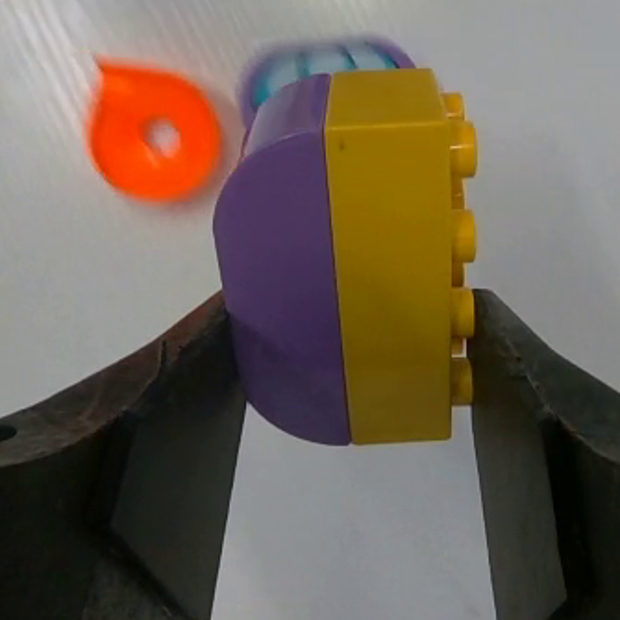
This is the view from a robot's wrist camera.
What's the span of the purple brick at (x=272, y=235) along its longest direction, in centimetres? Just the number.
6.0
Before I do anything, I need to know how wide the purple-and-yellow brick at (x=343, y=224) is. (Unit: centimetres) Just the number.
4.2
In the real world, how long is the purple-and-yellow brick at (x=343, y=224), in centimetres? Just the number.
6.8
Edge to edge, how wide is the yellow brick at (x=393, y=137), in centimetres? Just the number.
2.3
